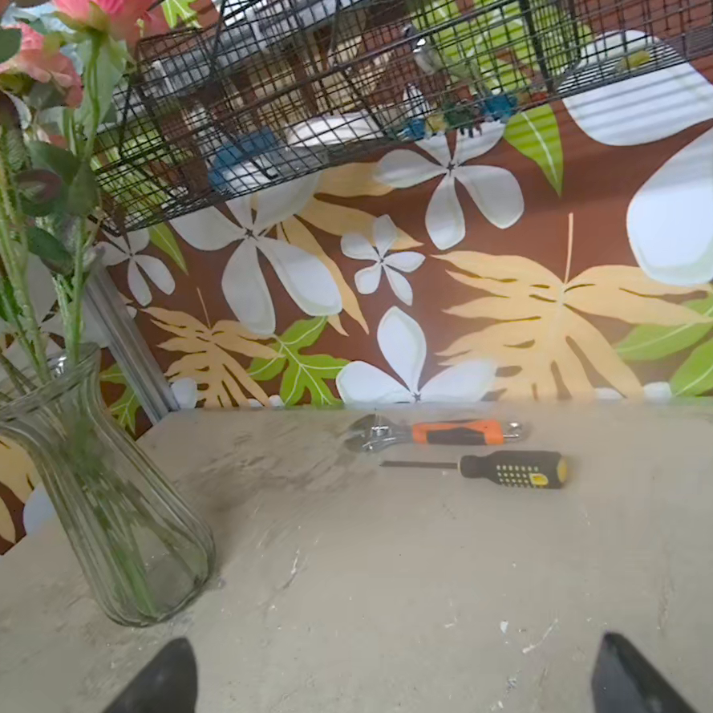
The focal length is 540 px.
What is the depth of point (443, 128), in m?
0.341
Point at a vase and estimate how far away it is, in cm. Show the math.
Position in the image: (139, 537)
Edges: (35, 388), (175, 613)
Apparent span = √((175 − 35)² + (613 − 388)²) = 265 px
Actual span ≈ 21.2 cm
Distance = focal length × actual span / apparent span = 540 × 21.2 / 265 = 43.2 cm
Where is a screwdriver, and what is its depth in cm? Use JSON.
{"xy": [514, 467], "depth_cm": 44.3}
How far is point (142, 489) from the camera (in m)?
0.462
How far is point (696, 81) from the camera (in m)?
0.392
